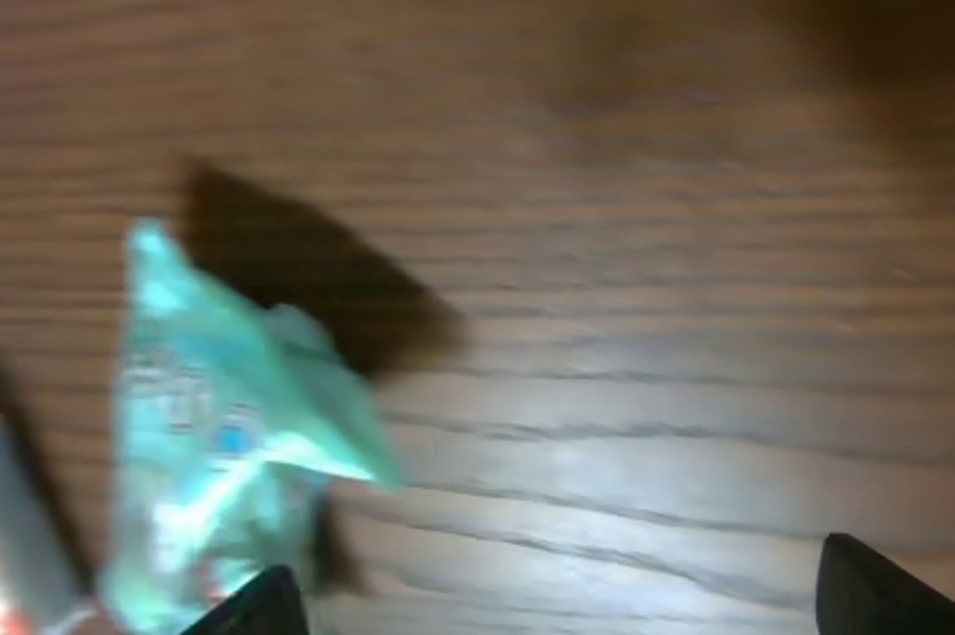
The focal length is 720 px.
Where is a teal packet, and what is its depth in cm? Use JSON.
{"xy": [219, 453], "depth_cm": 15.0}
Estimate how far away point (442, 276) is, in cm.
17.3
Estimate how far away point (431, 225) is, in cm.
16.9
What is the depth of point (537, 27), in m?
0.150
